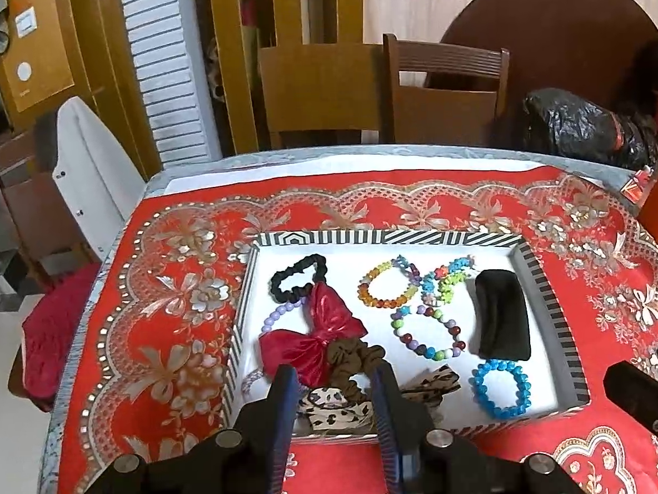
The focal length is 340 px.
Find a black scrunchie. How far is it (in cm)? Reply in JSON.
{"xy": [297, 292], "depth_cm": 35.3}
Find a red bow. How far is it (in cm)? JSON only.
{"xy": [330, 317], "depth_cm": 32.9}
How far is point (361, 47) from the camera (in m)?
0.78
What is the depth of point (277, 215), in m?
0.46
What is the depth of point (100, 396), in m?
0.28
